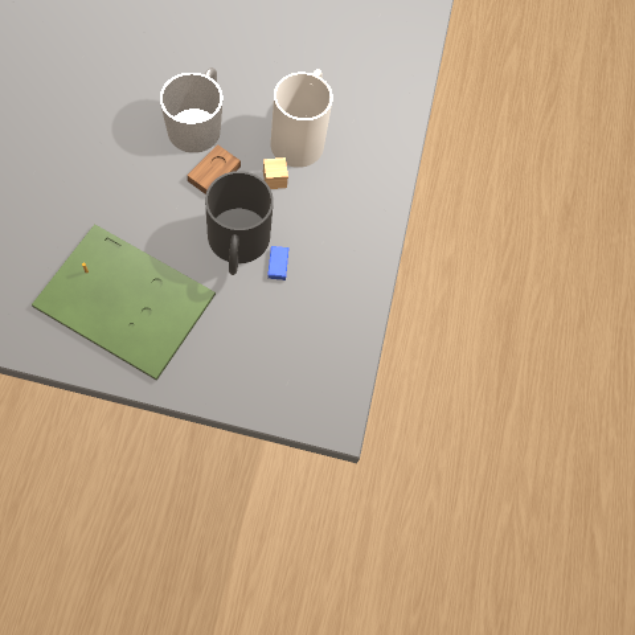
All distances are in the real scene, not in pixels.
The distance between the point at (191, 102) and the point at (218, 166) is 109 millimeters.
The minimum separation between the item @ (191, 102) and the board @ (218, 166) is 9 millimeters.
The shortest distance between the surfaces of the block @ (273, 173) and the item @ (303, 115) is 8 millimeters.
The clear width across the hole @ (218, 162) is 21 millimeters.
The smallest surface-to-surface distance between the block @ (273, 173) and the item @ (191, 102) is 78 millimeters.
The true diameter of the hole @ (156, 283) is 15 millimeters.
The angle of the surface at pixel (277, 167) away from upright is 90 deg.
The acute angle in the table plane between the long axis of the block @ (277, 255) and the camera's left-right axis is 86 deg.
